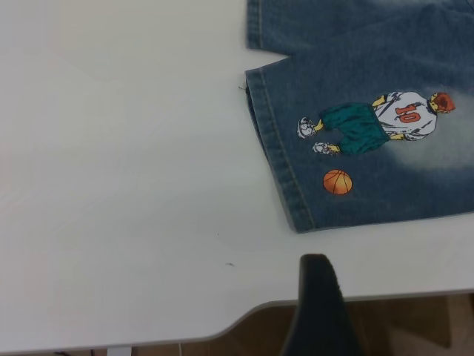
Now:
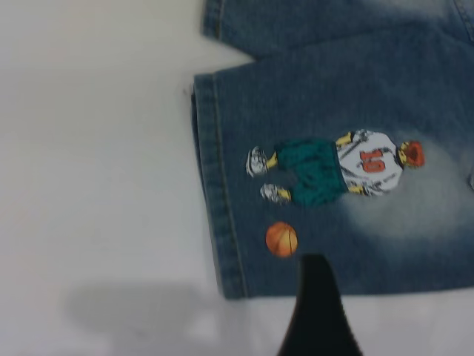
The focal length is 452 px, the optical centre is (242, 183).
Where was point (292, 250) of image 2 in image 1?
[348, 189]
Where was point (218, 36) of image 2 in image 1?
[259, 45]
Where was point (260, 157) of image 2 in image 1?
[308, 124]
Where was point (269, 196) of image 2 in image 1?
[321, 150]
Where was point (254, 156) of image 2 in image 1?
[303, 123]
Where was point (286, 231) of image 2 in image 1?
[341, 175]
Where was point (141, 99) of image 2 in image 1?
[207, 98]
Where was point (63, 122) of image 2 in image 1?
[151, 122]
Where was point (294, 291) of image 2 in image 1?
[356, 219]
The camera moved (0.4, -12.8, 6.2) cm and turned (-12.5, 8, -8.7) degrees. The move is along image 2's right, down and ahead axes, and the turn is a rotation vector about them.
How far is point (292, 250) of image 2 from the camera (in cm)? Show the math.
In image 1: (348, 189)
Lens distortion: small
Without the rotation = (348, 189) rotated by (12.5, -8, 8.7) degrees = (290, 102)
Parallax in y = 102 - 250 = -148 px
Pixels from centre = 102 - 183 = -81 px
Depth = (focal length * move down - pixels from centre * move ahead) / parallax = (452 * (-12.8) - (-81) * 6.2) / (-148) = (-5785.6 - (-502.2)) / (-148) = -5283.4 / (-148) = 35.7 cm
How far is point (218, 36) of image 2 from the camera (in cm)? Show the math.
In image 1: (259, 45)
Lens distortion: small
Without the rotation = (259, 45) rotated by (12.5, -8, 8.7) degrees = (225, -73)
Parallax in y = -73 - 36 = -109 px
Pixels from centre = -73 - 183 = -256 px
Depth = (focal length * move down - pixels from centre * move ahead) / parallax = (452 * (-12.8) - (-256) * 6.2) / (-109) = (-5785.6 - (-1587.2)) / (-109) = -4198.4 / (-109) = 38.5 cm
